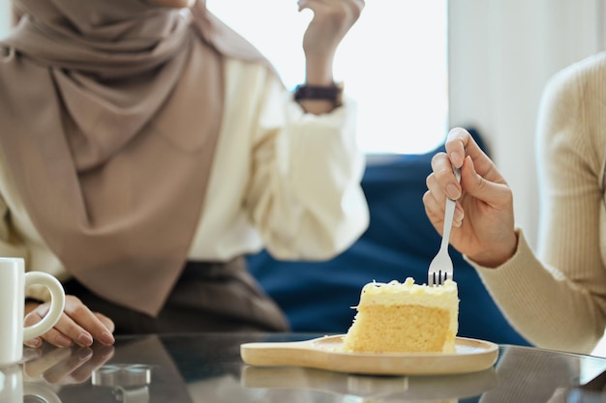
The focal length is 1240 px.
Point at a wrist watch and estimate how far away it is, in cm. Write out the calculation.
Location: (320, 93)
Edges: (294, 92), (342, 94)
Apparent size = sqrt((342 - 294)^2 + (94 - 92)^2) = 48 px
Actual size: about 7.3 cm
Distance from the camera = focal length * actual size / apparent size = 1240 * 7.3 / 48 = 188.6 cm
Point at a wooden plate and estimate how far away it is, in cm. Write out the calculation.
Location: (370, 361)
Edges: (240, 354), (496, 359)
Apparent size = sqrt((496 - 240)^2 + (359 - 354)^2) = 256 px
Actual size: about 23.1 cm
Distance from the camera = focal length * actual size / apparent size = 1240 * 23.1 / 256 = 111.9 cm
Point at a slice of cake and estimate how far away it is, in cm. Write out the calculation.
Location: (405, 318)
Edges: (349, 328), (458, 310)
Apparent size = sqrt((458 - 349)^2 + (328 - 310)^2) = 110 px
Actual size: about 10.1 cm
Distance from the camera = focal length * actual size / apparent size = 1240 * 10.1 / 110 = 113.9 cm
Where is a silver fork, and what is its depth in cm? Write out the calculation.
Location: (442, 254)
Edges: (437, 284), (458, 168)
Apparent size = sqrt((458 - 437)^2 + (284 - 168)^2) = 118 px
Actual size: about 11.6 cm
Distance from the camera = focal length * actual size / apparent size = 1240 * 11.6 / 118 = 121.9 cm
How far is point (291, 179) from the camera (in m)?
1.90
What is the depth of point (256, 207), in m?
1.95
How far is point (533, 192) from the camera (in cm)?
274.6
